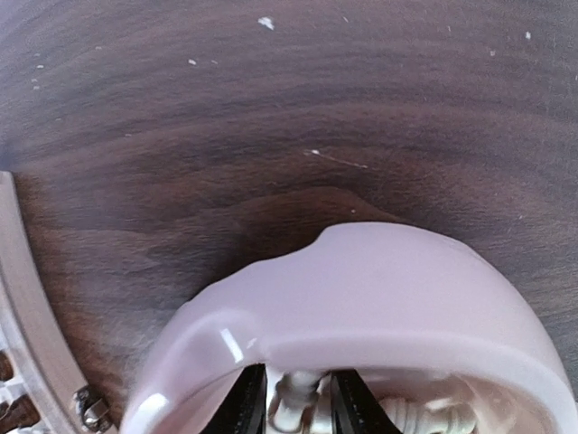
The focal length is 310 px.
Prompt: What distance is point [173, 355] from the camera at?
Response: 6.1 cm

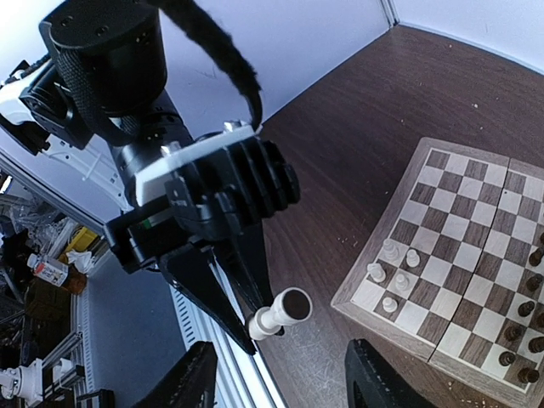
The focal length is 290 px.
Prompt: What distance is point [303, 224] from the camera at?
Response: 46.1 cm

